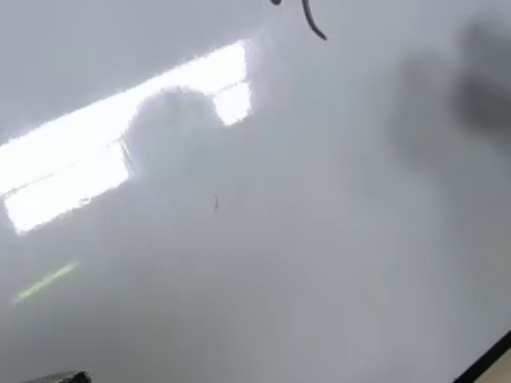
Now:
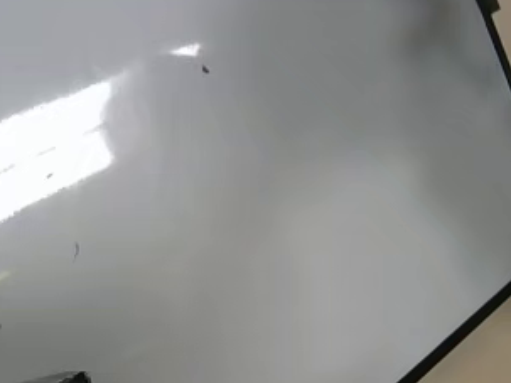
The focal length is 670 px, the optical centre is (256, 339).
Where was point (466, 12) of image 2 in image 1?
out of view
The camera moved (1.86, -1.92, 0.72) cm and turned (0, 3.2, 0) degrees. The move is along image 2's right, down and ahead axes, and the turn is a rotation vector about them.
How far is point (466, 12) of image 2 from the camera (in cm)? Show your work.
Match in image 1: out of view, so can't triangulate
Depth ≈ 24.3 cm
